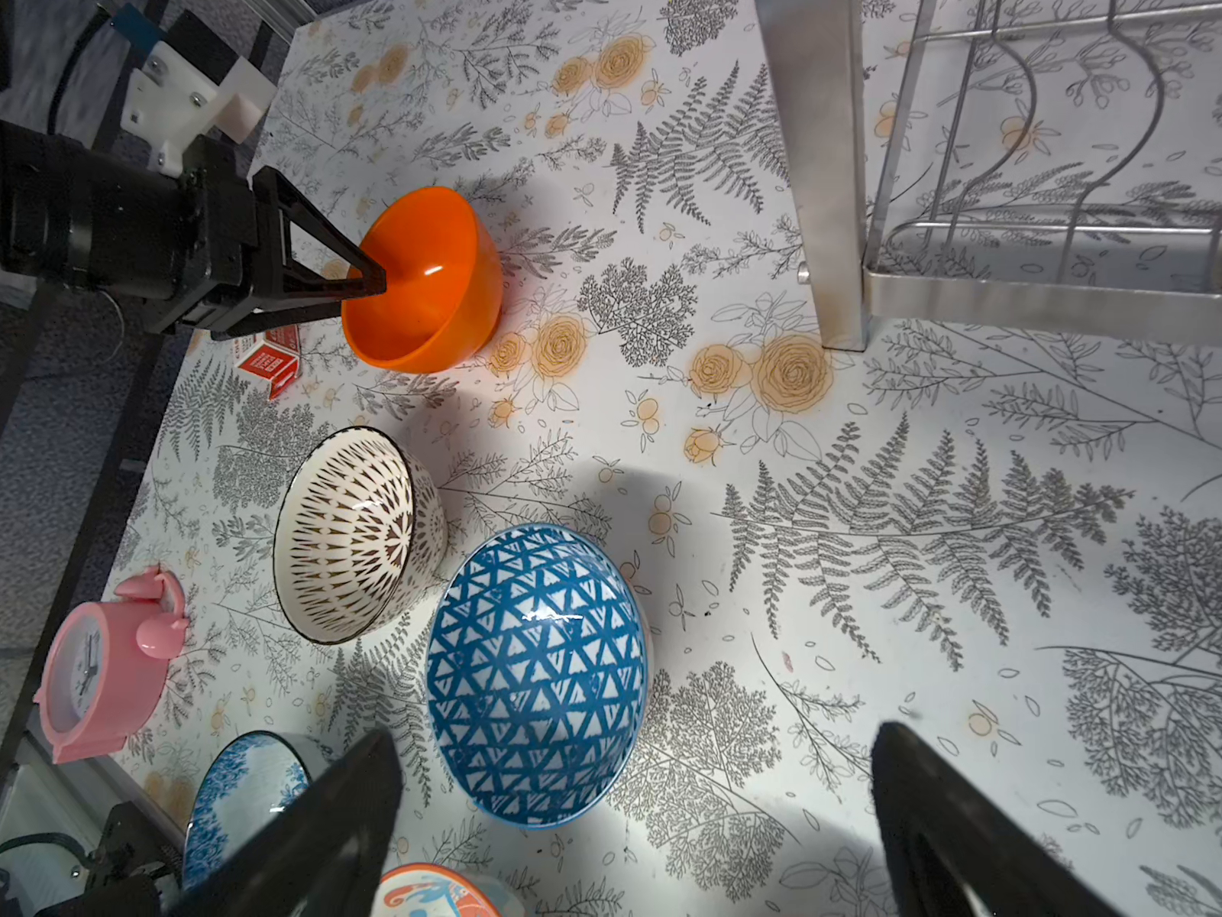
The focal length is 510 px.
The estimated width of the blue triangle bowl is 10.6 cm.
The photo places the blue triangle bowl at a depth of 26.8 cm.
